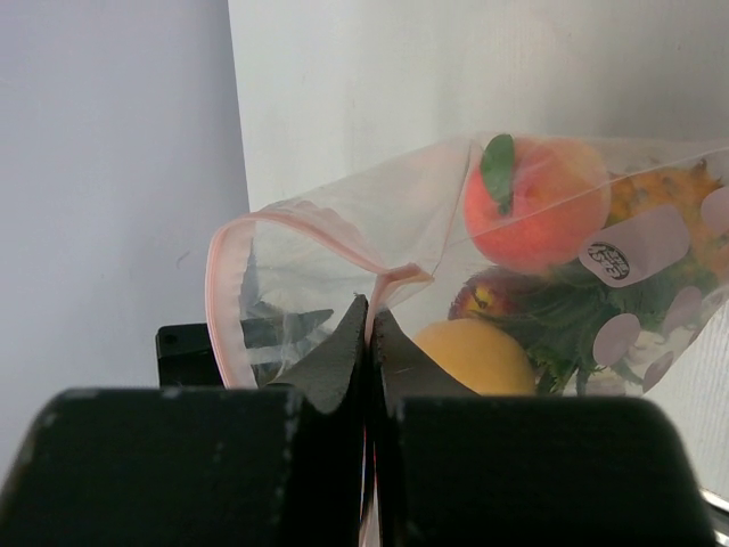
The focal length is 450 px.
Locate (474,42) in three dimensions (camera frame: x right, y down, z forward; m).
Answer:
(0.105, -0.202, 0.432)

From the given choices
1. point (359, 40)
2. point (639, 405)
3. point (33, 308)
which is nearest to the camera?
point (639, 405)

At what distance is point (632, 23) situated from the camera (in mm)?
330

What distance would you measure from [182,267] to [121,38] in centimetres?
38.4

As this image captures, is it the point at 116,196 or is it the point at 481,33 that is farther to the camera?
the point at 116,196

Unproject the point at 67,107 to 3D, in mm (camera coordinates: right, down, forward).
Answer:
(-454, -214, 669)

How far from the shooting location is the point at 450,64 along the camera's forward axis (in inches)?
17.93

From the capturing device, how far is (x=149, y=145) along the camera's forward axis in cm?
75.0

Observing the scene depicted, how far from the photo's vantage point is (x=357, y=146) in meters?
0.585

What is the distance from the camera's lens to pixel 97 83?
2.267 ft

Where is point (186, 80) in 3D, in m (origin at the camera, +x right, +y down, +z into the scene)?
(-0.317, -0.299, 0.779)

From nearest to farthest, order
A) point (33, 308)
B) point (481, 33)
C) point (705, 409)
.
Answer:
point (705, 409) < point (481, 33) < point (33, 308)

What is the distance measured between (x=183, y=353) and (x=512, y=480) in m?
0.300

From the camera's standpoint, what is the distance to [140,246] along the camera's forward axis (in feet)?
2.485

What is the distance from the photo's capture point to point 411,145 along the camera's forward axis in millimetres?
512

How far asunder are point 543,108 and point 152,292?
694 mm

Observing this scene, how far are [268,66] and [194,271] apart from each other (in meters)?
0.389

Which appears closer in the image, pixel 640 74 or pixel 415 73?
pixel 640 74

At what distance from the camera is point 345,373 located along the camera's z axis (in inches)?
3.54

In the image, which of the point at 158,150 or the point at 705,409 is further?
the point at 158,150

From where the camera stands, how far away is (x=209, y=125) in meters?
0.814

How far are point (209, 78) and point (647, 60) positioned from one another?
71.0 centimetres

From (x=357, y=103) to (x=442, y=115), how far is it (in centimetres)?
14.4
